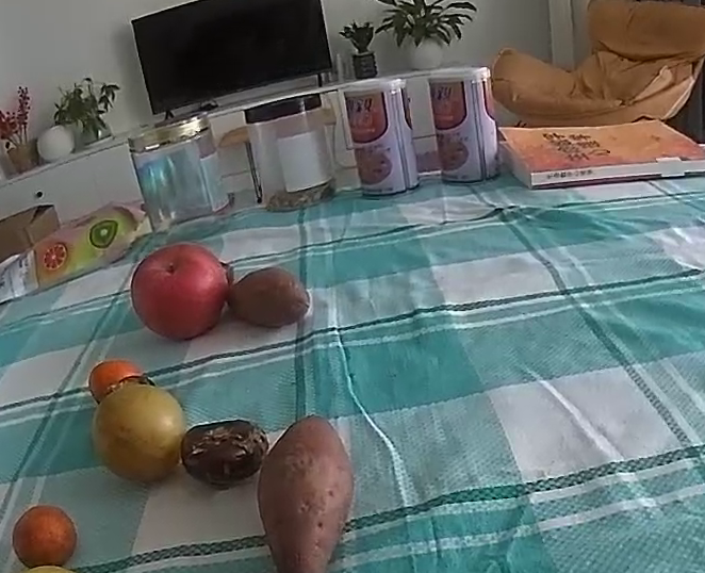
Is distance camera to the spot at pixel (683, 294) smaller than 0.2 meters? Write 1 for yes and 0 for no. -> 0
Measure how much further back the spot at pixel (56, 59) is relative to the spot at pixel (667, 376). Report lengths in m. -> 2.52 meters
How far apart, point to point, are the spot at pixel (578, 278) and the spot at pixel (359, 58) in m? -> 2.67 meters
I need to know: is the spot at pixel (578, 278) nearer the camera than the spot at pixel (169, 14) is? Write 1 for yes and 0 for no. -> 1
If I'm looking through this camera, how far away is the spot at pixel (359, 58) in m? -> 2.88 meters
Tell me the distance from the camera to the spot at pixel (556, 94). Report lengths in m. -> 2.09 meters
